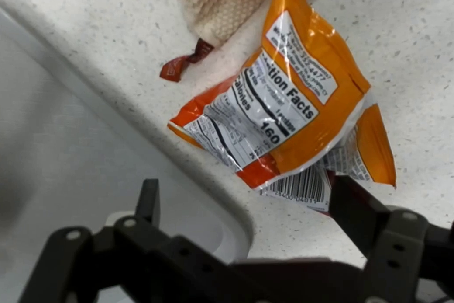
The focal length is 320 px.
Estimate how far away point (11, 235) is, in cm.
29.0
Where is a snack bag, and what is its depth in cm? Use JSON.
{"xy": [290, 113], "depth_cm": 13.8}
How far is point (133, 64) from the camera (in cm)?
19.7
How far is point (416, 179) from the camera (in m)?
0.229
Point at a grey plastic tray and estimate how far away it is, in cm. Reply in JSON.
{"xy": [36, 137], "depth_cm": 22.9}
